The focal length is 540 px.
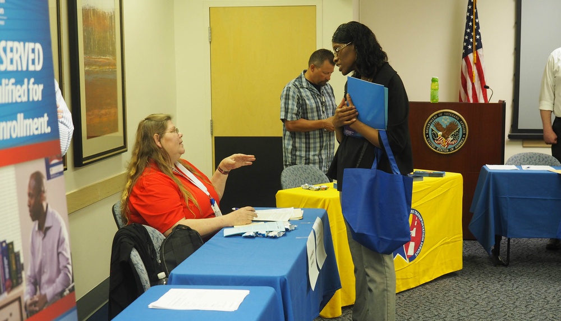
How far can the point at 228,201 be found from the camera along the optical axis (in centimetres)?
539

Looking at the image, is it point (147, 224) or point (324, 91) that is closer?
point (147, 224)

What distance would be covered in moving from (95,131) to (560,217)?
335cm

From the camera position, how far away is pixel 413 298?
3578mm

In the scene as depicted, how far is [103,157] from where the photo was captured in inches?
140

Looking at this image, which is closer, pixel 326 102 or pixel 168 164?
pixel 168 164

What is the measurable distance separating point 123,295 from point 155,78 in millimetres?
2916

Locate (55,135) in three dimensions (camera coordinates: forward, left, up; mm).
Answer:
(1066, 442, 49)

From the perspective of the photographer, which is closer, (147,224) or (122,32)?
(147,224)

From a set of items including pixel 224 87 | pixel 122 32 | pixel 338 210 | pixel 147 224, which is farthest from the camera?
pixel 224 87

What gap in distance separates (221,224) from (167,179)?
1.17 ft

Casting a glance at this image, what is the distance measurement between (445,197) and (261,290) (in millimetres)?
2499

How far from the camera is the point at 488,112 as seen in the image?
4820 millimetres

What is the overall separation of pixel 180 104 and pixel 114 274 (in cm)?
339

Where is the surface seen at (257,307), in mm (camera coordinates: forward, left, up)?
(1513, 65, -407)

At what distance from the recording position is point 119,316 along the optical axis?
1.47 metres

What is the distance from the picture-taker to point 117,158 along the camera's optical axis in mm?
3910

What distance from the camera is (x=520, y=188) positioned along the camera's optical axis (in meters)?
4.05

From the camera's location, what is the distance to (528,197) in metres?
4.04

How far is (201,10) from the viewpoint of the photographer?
16.9 feet

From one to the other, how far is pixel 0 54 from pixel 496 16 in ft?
19.1

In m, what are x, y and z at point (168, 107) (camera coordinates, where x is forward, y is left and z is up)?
(5.03, 1.04, 0.49)

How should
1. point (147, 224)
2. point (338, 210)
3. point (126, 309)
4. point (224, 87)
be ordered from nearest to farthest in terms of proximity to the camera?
point (126, 309)
point (147, 224)
point (338, 210)
point (224, 87)
